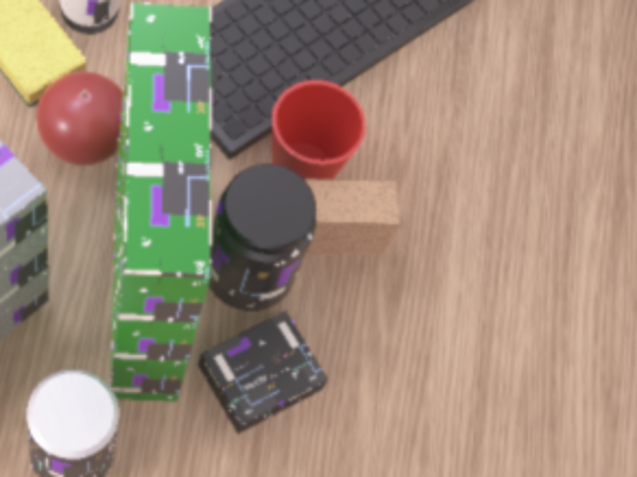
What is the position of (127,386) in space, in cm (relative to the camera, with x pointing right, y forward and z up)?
(-15.0, 110.5, -11.7)

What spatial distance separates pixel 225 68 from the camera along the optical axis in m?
1.257

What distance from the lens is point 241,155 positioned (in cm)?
124.4

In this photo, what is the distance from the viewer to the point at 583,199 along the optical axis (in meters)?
1.283

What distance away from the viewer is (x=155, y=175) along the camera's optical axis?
0.916m

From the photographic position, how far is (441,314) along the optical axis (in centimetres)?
121.6

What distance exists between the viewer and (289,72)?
4.154 ft

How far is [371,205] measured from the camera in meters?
1.170

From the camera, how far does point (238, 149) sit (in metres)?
1.232

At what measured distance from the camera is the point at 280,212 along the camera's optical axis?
1.079 meters

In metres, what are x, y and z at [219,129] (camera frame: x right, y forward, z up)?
(-0.087, 1.235, 0.095)
